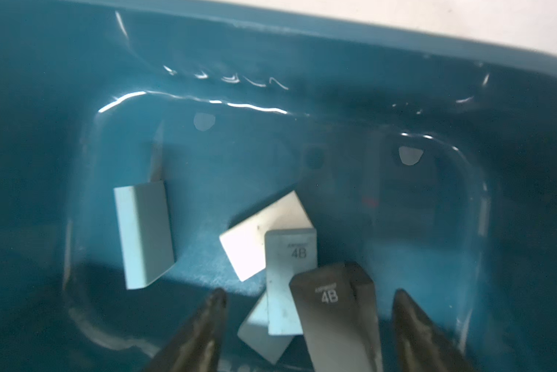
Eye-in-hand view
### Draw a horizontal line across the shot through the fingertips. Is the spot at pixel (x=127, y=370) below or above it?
below

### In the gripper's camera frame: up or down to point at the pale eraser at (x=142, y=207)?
up

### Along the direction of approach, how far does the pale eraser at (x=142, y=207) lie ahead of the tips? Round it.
4cm

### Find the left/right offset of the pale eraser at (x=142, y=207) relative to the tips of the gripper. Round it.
8cm to the left

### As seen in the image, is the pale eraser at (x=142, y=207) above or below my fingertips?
above

